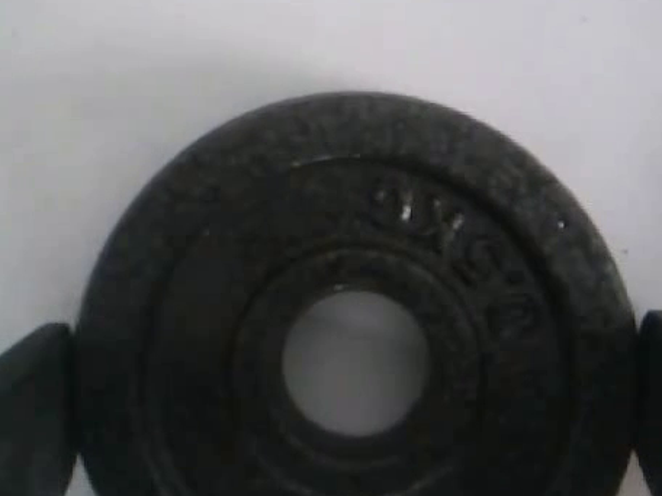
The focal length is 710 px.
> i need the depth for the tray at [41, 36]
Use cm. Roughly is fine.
The depth is 12 centimetres.
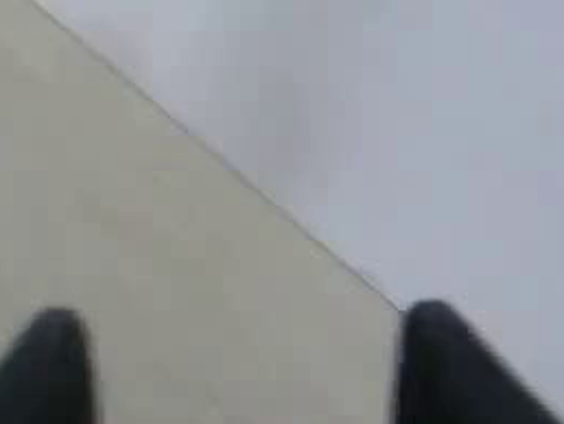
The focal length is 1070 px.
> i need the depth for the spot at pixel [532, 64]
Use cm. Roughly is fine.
The depth is 55 centimetres.
